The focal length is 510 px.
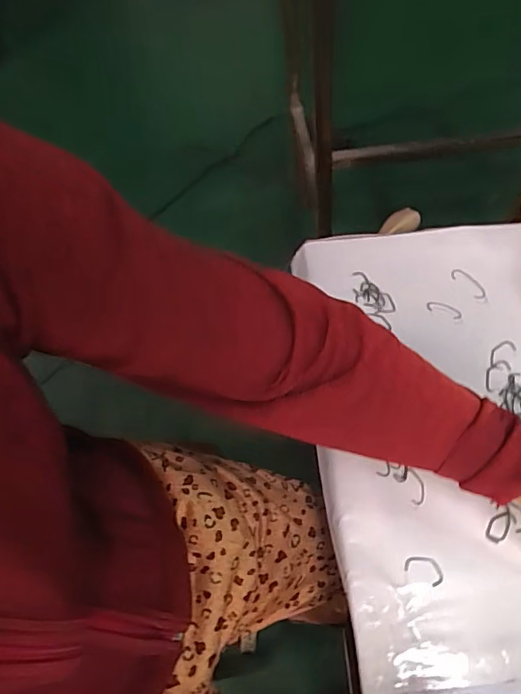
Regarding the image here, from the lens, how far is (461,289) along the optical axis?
524mm

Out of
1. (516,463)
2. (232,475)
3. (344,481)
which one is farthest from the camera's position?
(232,475)

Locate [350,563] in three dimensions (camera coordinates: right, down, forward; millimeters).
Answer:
(80, 187, 402)

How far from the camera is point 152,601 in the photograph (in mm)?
396

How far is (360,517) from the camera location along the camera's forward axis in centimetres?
42.1

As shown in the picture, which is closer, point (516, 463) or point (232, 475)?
point (516, 463)

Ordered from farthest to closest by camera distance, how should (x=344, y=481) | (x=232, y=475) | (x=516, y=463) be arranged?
(x=232, y=475) > (x=344, y=481) > (x=516, y=463)

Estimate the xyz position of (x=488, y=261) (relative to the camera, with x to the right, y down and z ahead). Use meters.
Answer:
(0.251, -0.088, 0.533)

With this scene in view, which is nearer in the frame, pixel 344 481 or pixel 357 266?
pixel 344 481

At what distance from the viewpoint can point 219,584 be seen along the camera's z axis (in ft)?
1.48

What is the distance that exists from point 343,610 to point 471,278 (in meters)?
0.60

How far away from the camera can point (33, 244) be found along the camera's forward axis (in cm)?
20.5

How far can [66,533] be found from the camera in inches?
11.25

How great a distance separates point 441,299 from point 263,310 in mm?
304

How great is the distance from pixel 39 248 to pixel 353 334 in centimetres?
17.7

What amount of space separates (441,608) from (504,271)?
1.156 ft

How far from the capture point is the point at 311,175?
1265mm

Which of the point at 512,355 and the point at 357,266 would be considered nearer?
the point at 512,355

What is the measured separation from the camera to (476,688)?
339mm

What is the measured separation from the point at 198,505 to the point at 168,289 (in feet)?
0.96

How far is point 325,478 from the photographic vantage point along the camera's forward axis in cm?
45.9

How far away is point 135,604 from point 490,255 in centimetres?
47.8

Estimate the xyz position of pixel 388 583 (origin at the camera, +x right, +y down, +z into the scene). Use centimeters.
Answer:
(11.1, 20.1, 38.8)
